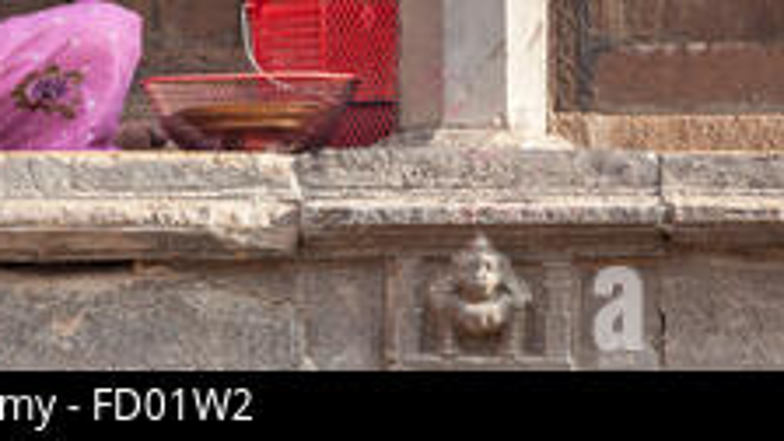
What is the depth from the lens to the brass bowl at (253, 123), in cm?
1504.0
